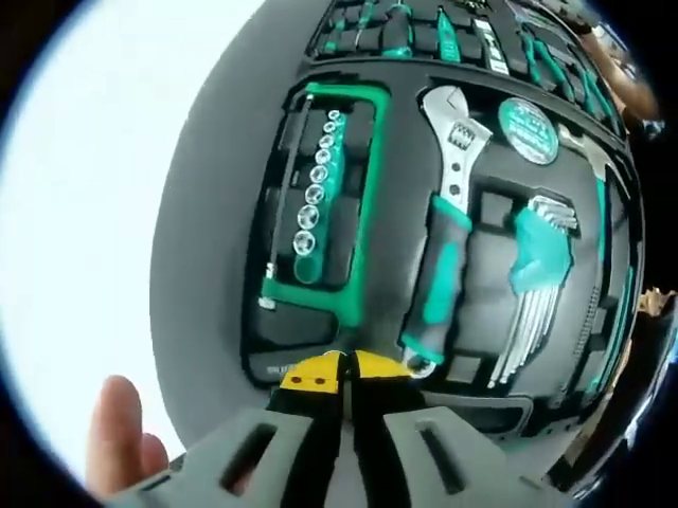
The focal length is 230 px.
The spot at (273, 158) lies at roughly 15.9 cm from the camera.
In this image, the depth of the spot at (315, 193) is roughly 14.6 cm.
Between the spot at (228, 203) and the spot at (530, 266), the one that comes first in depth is the spot at (530, 266).
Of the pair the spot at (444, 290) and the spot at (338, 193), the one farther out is the spot at (338, 193).
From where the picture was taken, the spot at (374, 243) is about 13.4 cm away.
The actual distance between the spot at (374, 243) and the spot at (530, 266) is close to 10.3 cm.
